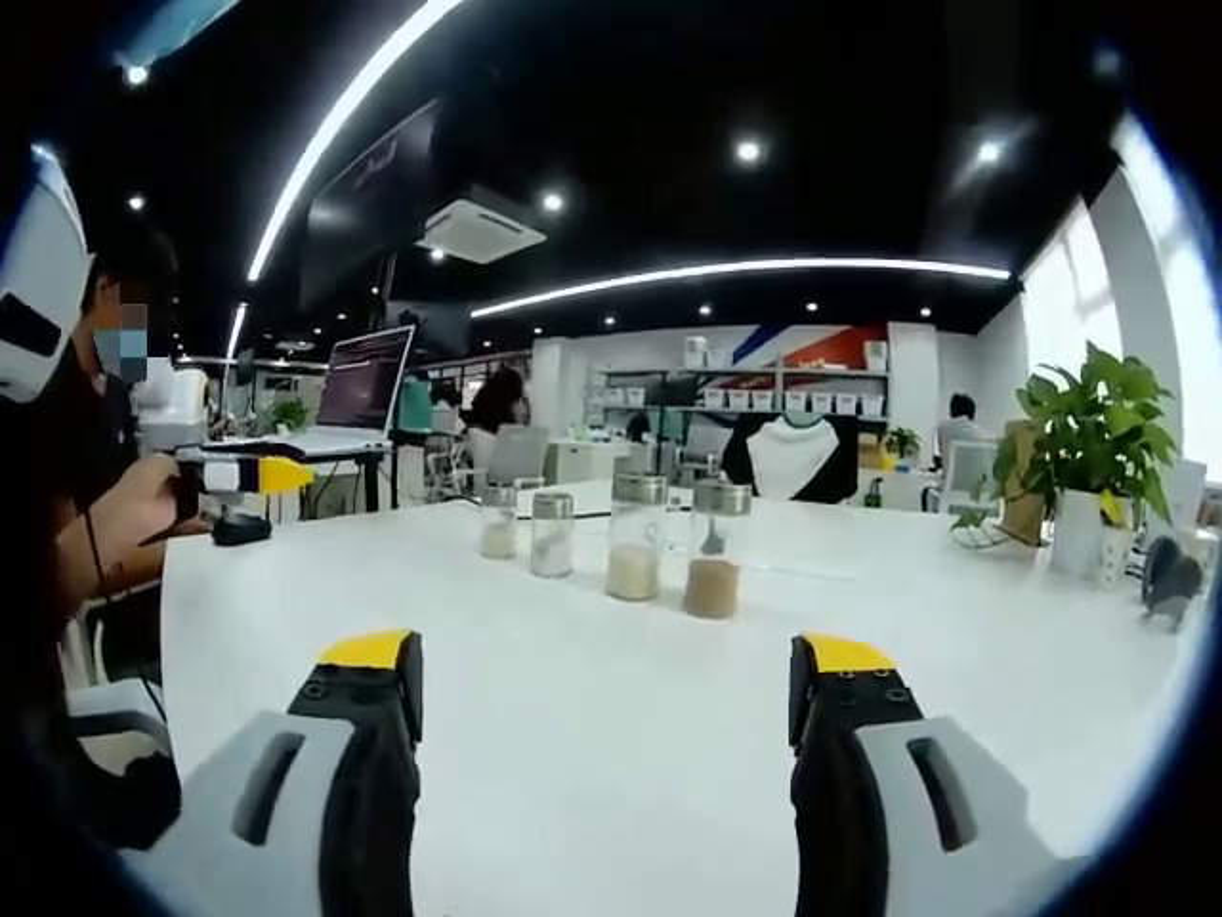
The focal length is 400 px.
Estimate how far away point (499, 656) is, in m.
0.262
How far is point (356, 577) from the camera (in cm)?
36.1
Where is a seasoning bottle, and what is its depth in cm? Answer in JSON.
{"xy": [718, 505], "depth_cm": 33.5}
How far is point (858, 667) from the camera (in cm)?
7.7
